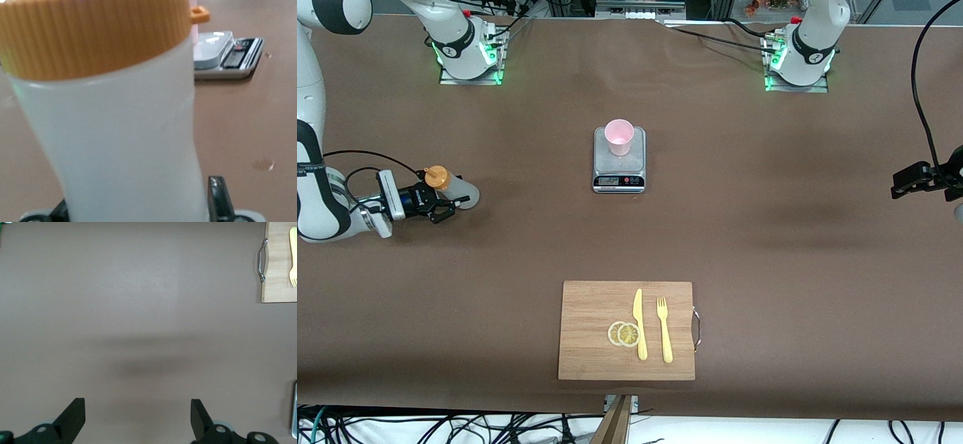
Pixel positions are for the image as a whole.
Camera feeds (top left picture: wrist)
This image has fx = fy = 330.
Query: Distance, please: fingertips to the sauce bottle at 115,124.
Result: 83 mm
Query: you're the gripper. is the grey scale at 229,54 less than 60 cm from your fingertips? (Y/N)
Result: Y
